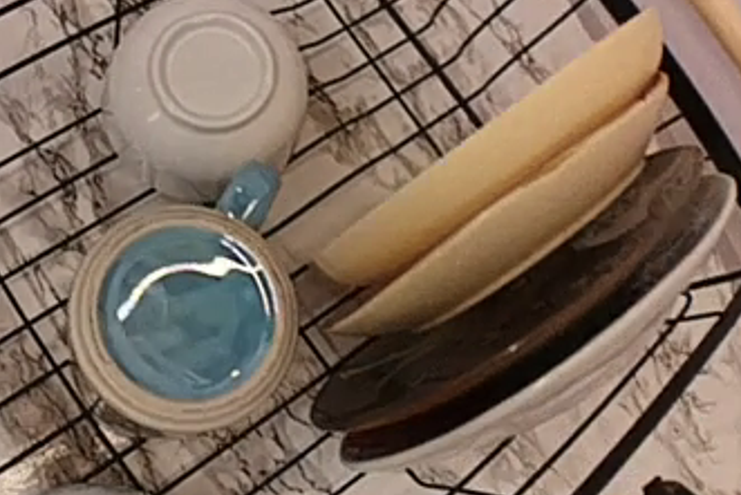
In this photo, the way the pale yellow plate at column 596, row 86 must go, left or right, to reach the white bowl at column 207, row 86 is left.
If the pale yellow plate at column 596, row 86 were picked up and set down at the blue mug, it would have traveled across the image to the left.
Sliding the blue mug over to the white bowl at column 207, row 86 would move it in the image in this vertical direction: up.
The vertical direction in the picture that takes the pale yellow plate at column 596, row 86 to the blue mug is down.
